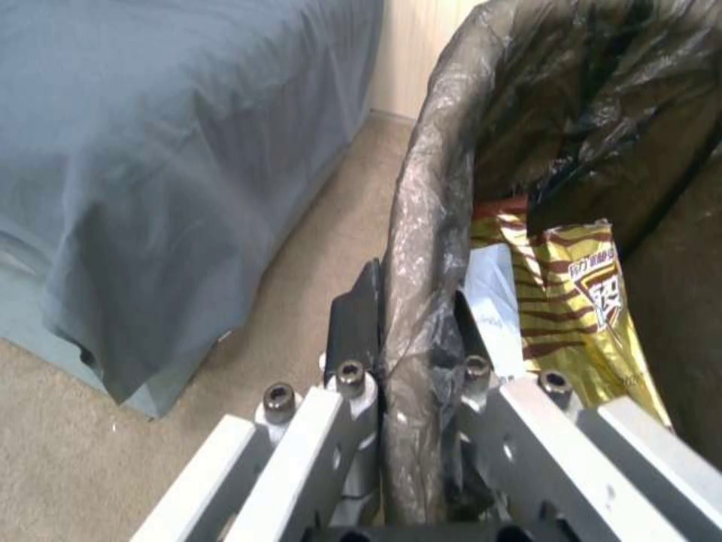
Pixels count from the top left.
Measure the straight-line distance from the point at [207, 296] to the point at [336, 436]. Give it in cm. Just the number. 31.6
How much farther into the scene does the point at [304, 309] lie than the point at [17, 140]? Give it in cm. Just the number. 32.8
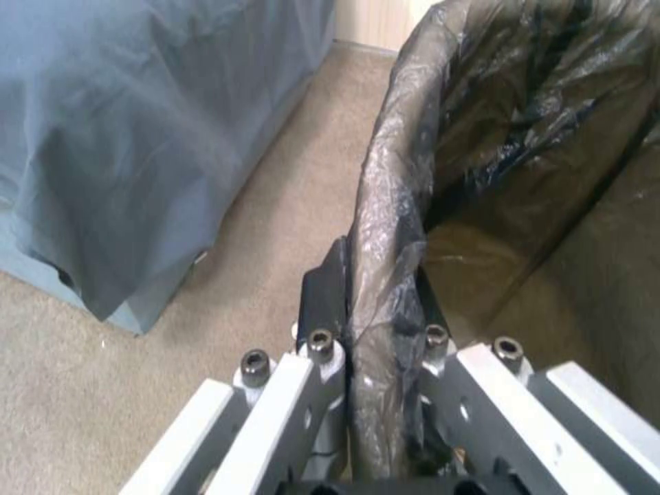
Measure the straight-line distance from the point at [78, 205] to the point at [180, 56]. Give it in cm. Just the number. 14.8
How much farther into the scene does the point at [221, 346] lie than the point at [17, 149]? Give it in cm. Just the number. 21.3
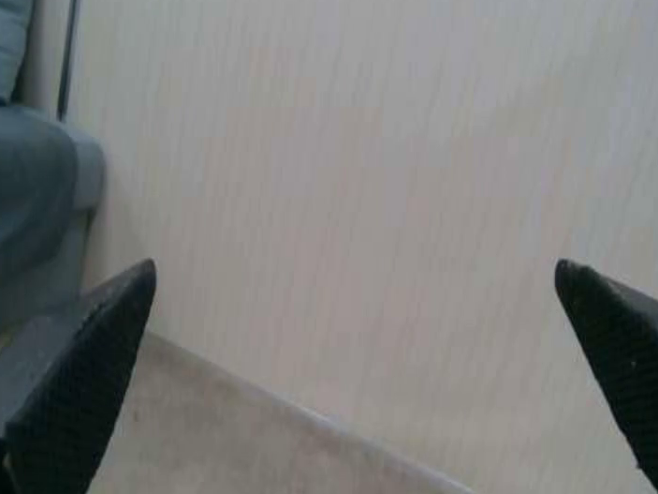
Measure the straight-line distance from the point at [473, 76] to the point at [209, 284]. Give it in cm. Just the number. 63.3
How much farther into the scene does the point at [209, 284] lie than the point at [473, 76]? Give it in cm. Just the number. 17.3
